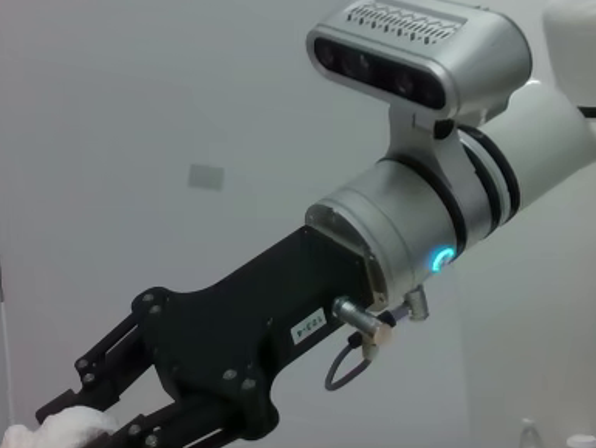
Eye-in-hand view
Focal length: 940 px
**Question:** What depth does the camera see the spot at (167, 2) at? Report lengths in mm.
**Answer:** Along the camera's viewing axis, the spot at (167, 2) is 799 millimetres out.

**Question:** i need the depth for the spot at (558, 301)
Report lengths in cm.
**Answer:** From the viewpoint of this photo, the spot at (558, 301) is 284.1 centimetres away.

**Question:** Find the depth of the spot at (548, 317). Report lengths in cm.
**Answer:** The distance from the camera to the spot at (548, 317) is 285.1 centimetres.

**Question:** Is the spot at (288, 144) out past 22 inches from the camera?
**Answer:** Yep.

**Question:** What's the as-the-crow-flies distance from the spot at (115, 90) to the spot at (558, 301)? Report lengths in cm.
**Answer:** The direct distance between the spot at (115, 90) and the spot at (558, 301) works out to 224.6 centimetres.

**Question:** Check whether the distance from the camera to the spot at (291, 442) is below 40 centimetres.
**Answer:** Nope.

